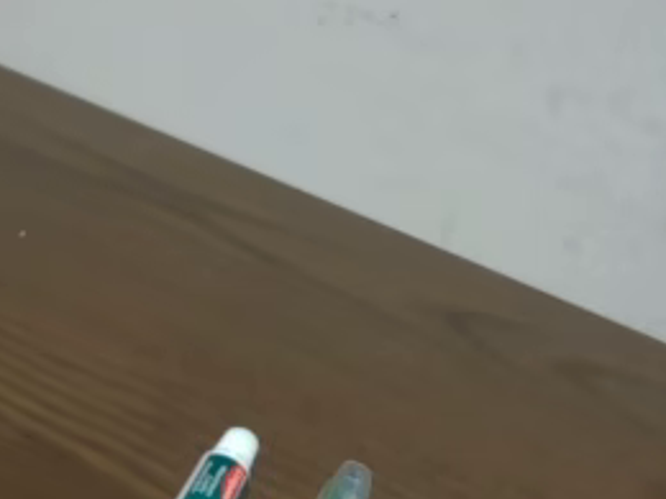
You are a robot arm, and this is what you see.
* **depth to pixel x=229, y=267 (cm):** 51.3
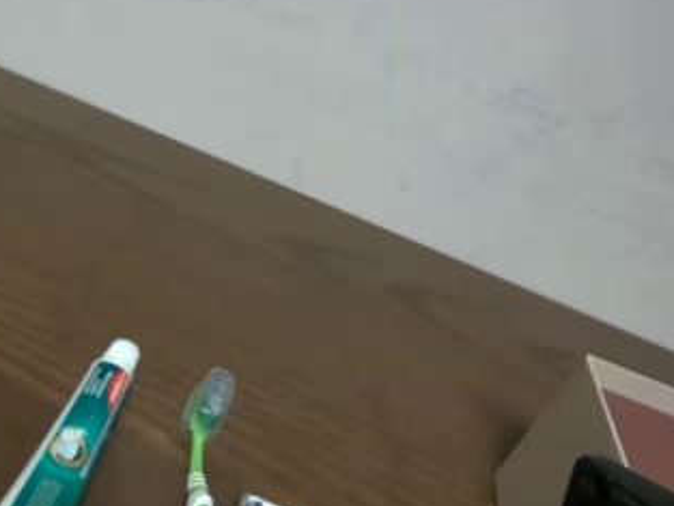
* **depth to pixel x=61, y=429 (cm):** 28.2
